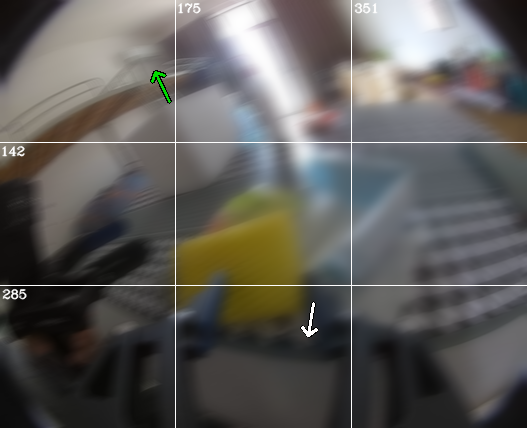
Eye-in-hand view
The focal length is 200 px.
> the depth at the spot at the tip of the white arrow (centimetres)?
11.0
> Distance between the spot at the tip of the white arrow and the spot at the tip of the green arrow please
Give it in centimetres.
435.8
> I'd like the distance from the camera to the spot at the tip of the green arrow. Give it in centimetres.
257.4
